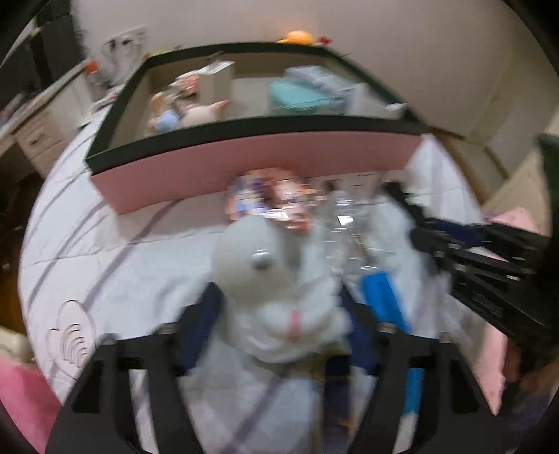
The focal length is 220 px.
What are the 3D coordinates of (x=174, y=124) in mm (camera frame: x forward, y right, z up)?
(136, -76, 80)

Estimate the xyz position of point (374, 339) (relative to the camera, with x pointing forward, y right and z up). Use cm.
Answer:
(6.8, 3.8, -4.2)

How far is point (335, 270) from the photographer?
0.128 meters

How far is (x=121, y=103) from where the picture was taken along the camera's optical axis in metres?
0.139

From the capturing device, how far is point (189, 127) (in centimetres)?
10.1

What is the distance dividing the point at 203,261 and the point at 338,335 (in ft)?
0.281

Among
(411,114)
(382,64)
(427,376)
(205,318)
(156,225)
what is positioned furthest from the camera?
(382,64)

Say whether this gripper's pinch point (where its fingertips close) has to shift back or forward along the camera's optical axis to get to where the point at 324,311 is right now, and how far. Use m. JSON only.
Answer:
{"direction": "back", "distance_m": 0.043}

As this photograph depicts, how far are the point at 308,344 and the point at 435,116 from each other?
2536 millimetres

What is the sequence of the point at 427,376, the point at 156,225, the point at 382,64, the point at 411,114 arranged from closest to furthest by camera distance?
the point at 427,376
the point at 156,225
the point at 411,114
the point at 382,64

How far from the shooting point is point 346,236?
0.139m

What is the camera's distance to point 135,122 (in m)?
0.173

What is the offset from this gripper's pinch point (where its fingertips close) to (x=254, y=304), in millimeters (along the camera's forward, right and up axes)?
(-40, -9, 2)

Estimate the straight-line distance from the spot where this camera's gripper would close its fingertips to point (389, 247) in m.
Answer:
0.087

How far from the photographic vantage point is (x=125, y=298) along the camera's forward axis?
0.104m

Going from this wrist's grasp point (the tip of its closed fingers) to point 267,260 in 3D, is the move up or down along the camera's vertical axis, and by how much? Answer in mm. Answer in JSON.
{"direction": "up", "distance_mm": 23}

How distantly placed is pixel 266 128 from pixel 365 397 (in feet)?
0.561

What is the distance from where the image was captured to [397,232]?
0.147 metres

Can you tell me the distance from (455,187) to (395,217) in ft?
0.430

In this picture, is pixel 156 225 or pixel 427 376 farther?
pixel 156 225

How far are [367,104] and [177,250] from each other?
0.641 feet

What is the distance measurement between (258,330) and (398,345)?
0.061 meters

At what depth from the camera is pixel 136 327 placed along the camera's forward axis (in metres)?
0.098

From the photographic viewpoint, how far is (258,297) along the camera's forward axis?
89mm

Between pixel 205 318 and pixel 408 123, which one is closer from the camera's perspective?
pixel 205 318

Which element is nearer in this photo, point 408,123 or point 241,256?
point 241,256

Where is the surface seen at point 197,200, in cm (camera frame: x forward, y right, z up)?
(14.4, -5.4, 2.1)
